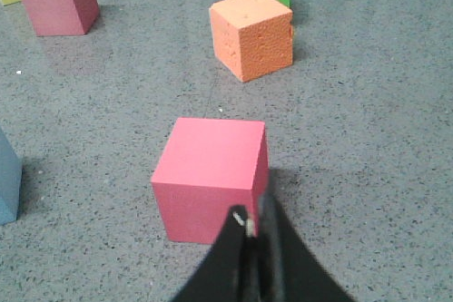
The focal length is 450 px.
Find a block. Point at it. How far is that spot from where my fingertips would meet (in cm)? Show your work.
Where the fingertips would meet: at (259, 238), depth ≈ 11.7 cm
Block: at (212, 164), depth ≈ 27.4 cm
Ahead = object depth − fingertip depth = 27.4 − 11.7 = 15.7 cm
Right of the fingertips ≈ -2.4 cm
Down from the fingertips ≈ -0.2 cm
Total distance = √(ahead² + right² + down²) = √(15.7² + (-2.4)² + (-0.2)²) = 15.9 cm
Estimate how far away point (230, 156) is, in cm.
27.9
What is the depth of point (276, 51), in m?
0.438
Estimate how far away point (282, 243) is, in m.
0.090
